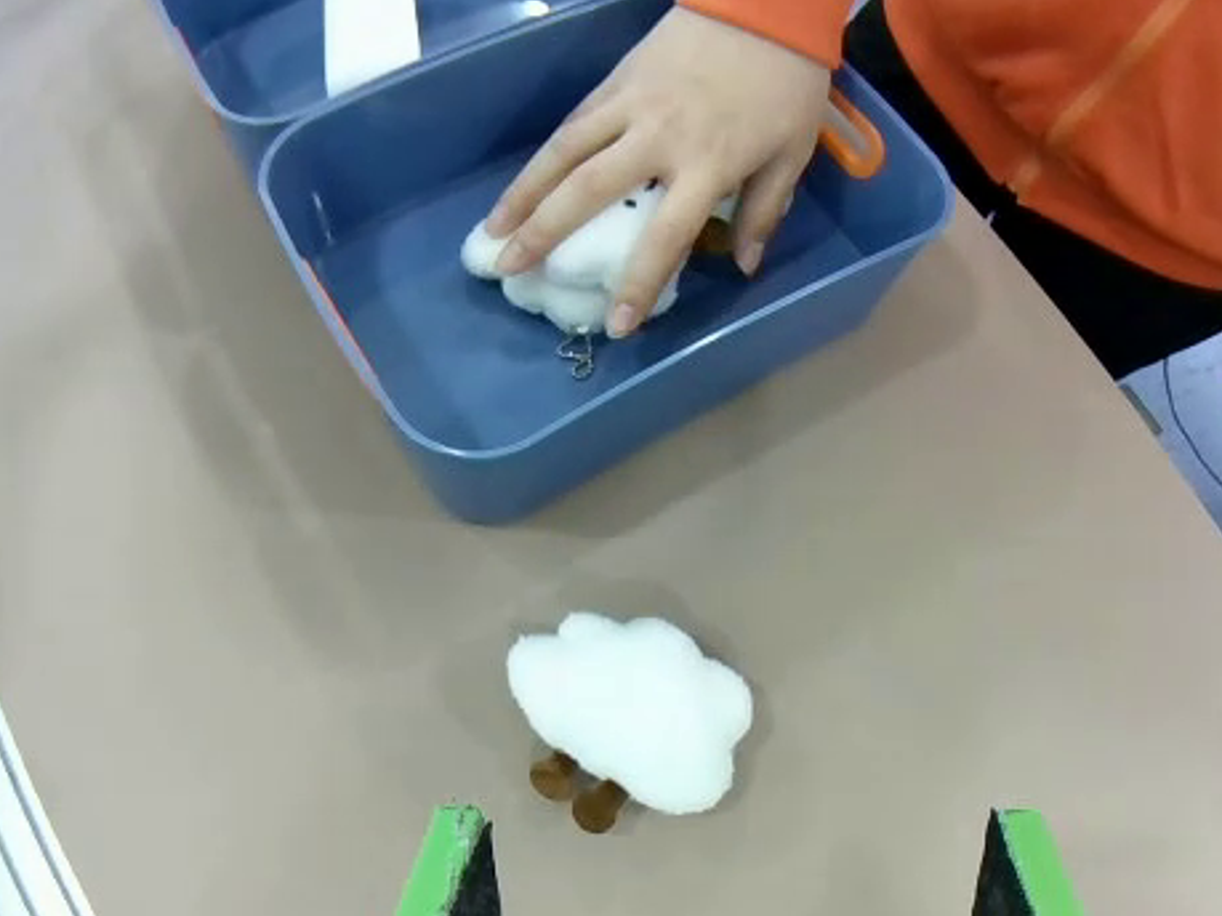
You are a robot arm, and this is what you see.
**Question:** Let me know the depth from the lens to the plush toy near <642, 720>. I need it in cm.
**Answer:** About 38.0 cm

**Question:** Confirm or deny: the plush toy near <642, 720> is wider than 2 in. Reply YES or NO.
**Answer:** YES

